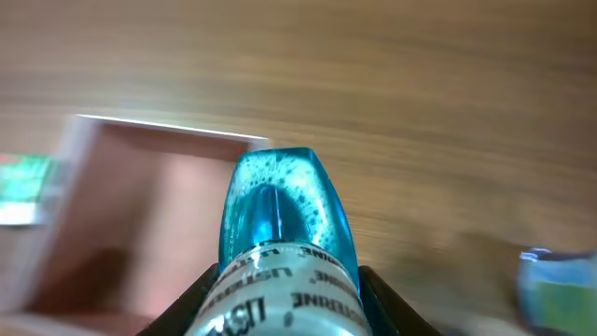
| dist pixel x=502, y=185 to pixel x=248, y=93 (centimeters) | 32 |
| farther of pixel x=502, y=185 and pixel x=248, y=93 | pixel x=248, y=93 |
| measured distance pixel x=443, y=267 to pixel x=274, y=127 (centimeters) | 24 |
| pixel x=130, y=164 to pixel x=128, y=234 straight line (centimeters) | 8 |
| pixel x=130, y=164 depth from viewpoint (centimeters) | 35 |
| pixel x=128, y=234 distance from viewpoint (centimeters) | 35 |
| pixel x=443, y=267 camera range (centimeters) | 31 |
